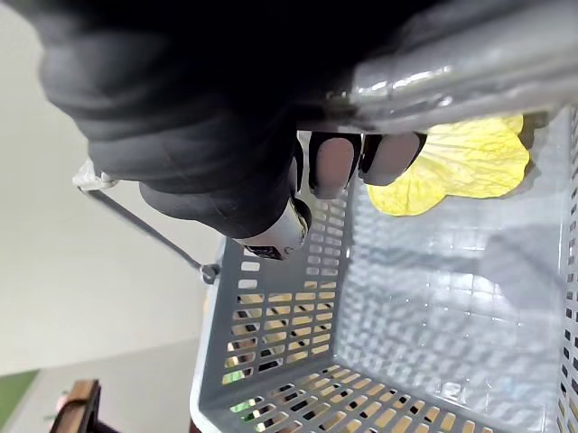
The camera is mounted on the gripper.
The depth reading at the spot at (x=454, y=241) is 10.5 inches.
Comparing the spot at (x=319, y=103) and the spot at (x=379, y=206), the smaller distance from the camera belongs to the spot at (x=319, y=103).
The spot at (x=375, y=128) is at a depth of 2.7 inches.
